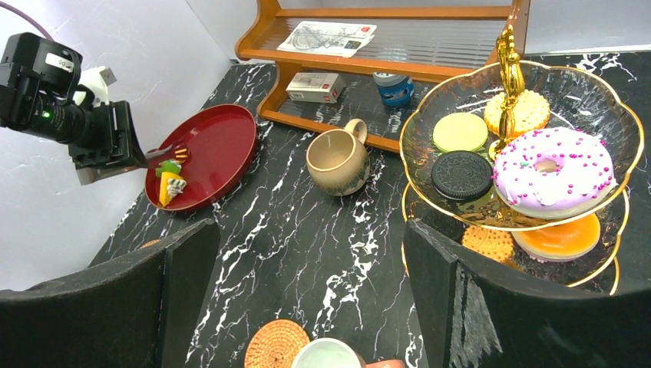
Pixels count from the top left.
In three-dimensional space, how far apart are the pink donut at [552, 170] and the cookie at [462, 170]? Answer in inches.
Approximately 2.3 inches.
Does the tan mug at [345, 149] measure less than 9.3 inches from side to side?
Yes.
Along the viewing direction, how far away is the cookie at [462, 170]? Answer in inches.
Approximately 10.2 inches.
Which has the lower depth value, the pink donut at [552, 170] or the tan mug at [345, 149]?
The pink donut.
